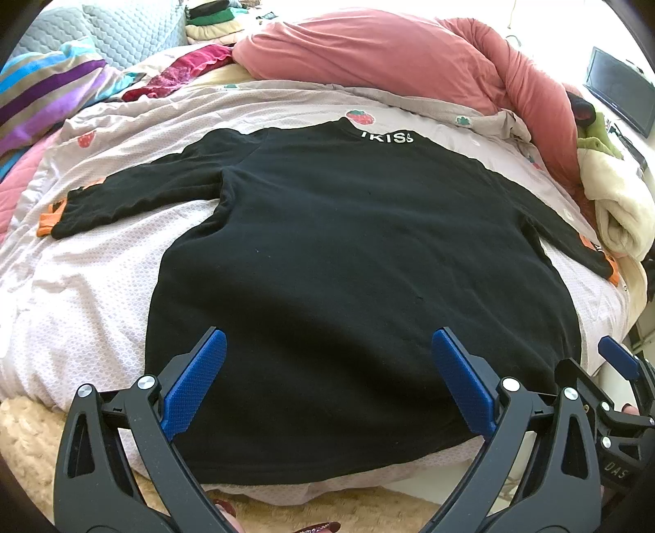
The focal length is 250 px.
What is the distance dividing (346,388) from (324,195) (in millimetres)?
186

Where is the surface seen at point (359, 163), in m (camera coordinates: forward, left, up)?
(0.311, -0.042, 0.128)

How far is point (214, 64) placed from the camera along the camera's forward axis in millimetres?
655

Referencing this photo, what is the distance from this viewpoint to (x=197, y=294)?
0.476ft

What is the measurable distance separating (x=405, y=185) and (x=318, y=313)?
21.7 centimetres

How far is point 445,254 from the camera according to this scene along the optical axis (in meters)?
0.221

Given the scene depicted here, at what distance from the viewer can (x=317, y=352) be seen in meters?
0.139

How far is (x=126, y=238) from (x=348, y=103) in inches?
19.70

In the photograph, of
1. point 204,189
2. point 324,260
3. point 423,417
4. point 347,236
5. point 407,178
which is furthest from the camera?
point 407,178

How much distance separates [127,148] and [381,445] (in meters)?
0.485

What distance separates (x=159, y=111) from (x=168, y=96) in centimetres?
24.5

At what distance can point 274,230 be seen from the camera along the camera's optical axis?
0.659 feet

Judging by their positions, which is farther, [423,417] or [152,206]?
[152,206]

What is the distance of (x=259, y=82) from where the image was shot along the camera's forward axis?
0.481 meters

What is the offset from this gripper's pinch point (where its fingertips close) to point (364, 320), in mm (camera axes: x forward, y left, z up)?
(22, -24, -1)

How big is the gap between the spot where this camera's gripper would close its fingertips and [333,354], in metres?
0.021

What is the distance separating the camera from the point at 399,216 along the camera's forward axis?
9.69 inches

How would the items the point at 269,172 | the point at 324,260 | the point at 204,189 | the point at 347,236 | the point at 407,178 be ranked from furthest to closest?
the point at 407,178 → the point at 269,172 → the point at 204,189 → the point at 347,236 → the point at 324,260

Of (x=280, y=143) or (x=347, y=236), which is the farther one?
(x=280, y=143)

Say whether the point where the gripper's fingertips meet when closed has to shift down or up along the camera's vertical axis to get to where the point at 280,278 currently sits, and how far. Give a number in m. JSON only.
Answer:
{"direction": "up", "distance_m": 0.024}

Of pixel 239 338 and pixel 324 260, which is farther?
pixel 324 260

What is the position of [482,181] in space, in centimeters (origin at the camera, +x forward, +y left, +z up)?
(32.9, -24.4, 12.7)

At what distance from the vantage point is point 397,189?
0.283 meters

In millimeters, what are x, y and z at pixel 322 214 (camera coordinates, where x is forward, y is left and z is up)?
(229, 4, 43)

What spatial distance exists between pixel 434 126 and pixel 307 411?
1.859ft

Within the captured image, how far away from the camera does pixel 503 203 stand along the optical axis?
11.66 inches

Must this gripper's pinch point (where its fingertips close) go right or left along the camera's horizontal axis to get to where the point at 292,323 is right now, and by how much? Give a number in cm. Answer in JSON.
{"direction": "left", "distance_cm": 2.0}
